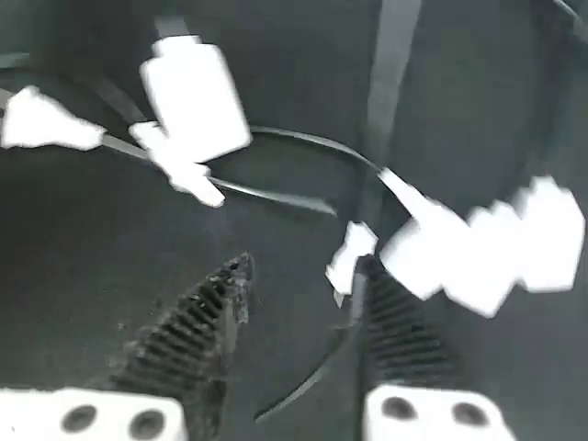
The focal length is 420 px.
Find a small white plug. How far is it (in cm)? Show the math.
Pixel: (188, 176)
Edge pixels: (130, 127), (222, 204)
Apparent size = √((222 − 130)² + (204 − 127)²) = 120 px
Physical size ≈ 6.1 cm
Depth = focal length × physical size / apparent size = 420 × 6.1 / 120 = 21.4 cm
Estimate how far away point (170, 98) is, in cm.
20.9
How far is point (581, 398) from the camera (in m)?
0.315
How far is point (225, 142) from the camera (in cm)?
22.0
